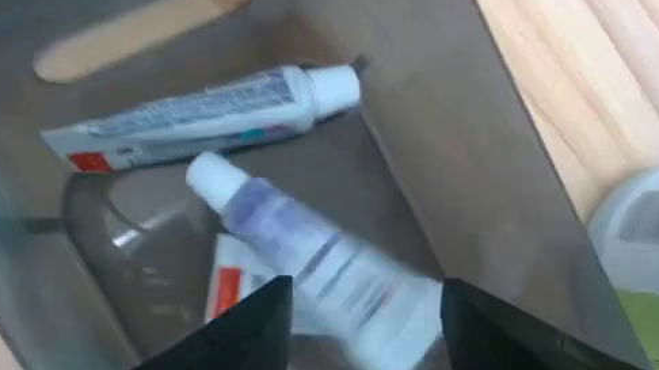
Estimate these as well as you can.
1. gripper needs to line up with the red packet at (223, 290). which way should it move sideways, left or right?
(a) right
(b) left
(b) left
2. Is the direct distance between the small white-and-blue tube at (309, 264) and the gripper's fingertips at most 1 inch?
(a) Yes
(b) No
(b) No
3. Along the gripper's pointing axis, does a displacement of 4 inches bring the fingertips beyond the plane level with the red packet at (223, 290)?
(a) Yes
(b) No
(a) Yes
